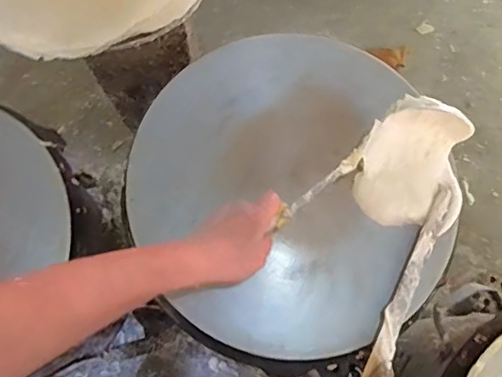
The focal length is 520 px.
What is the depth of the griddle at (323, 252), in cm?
61.3
